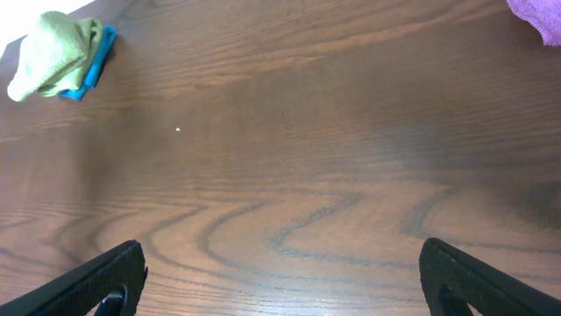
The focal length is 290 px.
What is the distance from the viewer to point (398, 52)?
32.3cm

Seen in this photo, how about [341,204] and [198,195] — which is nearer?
[341,204]

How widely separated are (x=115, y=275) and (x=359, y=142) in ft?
0.88

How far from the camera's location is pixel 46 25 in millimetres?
533

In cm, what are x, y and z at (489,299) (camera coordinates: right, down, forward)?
(4.6, 3.1, 6.2)

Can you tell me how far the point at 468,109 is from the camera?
0.901ft

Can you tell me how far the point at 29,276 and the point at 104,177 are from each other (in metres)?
0.21

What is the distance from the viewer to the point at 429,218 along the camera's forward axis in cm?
26.0

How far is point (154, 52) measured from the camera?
0.52 metres

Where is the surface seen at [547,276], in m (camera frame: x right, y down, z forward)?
(0.207, 0.091, 0.217)

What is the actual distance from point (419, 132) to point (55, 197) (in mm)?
591

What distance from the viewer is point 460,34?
0.30 metres

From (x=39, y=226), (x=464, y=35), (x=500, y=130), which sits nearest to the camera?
(x=500, y=130)

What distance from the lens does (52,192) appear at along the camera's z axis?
1.683ft

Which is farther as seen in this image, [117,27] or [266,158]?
[117,27]

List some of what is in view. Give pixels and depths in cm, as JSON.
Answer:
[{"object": "blue cloth", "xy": [95, 64], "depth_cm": 55.4}]

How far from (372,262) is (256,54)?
31.0 cm

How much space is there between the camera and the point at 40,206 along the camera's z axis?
1.685 feet
